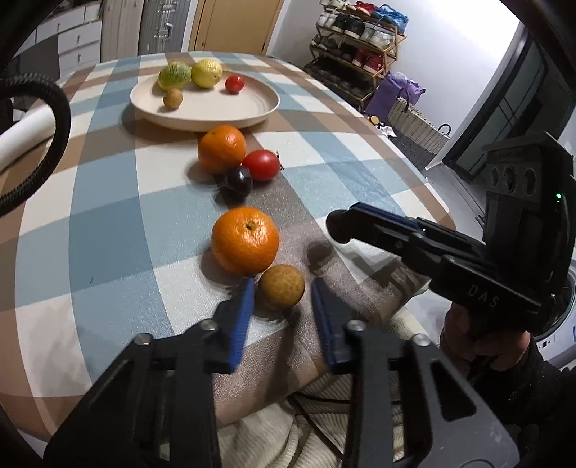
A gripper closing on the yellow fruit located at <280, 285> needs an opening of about 26 mm.
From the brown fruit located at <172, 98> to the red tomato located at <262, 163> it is 153 mm.
